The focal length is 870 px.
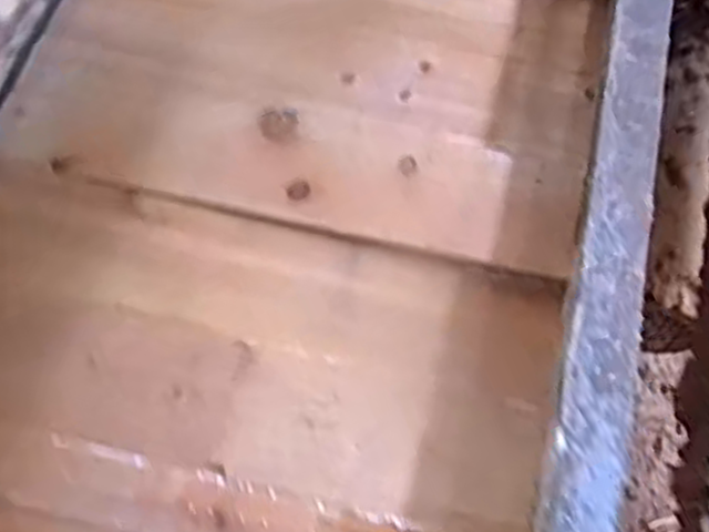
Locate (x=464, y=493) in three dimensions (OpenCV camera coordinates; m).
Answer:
(0.062, 0.121, 0.485)

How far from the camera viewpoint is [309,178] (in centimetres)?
55.1

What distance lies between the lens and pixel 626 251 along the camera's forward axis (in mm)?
489

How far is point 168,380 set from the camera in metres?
0.510

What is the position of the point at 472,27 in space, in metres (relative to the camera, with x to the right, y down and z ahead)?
(0.086, -0.173, 0.600)

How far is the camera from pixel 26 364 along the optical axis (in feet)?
1.709

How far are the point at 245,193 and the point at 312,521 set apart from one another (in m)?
0.197

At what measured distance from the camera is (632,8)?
557 millimetres

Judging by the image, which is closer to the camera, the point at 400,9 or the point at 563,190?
the point at 563,190

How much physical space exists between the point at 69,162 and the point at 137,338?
0.439 feet

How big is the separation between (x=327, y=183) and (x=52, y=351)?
0.185 metres

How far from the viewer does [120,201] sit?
0.557 m

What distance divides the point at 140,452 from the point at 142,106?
0.742 ft

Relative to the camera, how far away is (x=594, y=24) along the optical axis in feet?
1.968

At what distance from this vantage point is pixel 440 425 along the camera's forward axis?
0.499 metres

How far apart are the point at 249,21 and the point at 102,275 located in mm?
207

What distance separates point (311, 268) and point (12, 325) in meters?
0.173

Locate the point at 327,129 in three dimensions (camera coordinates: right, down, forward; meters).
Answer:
(-0.016, -0.092, 0.565)

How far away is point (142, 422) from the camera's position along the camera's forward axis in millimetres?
502
